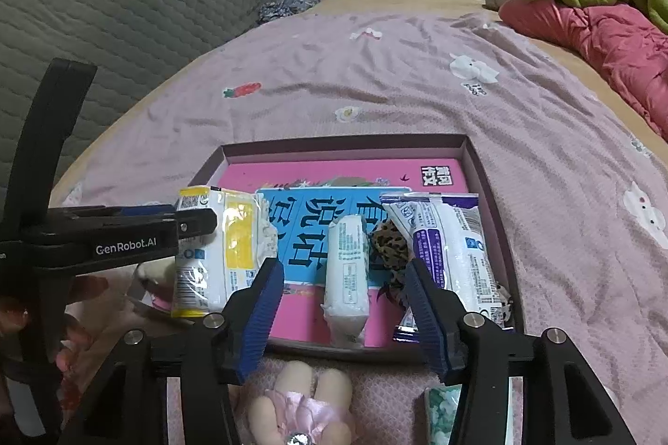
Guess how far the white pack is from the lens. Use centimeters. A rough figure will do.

The camera is 15 cm from the white pack.

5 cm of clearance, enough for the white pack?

yes

